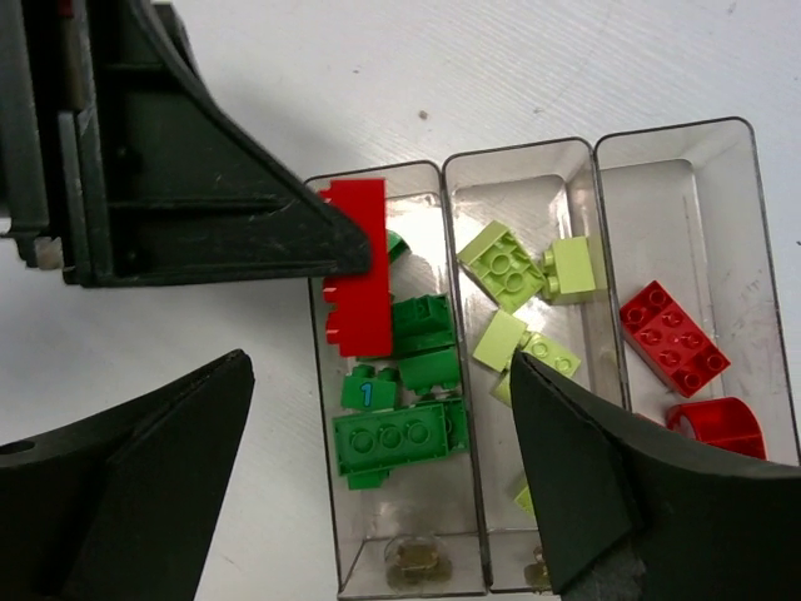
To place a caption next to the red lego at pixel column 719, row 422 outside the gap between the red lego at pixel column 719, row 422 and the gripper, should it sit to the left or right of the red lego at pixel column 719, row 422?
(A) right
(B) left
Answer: (A) right
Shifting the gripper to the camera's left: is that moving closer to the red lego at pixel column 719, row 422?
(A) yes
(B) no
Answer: (B) no
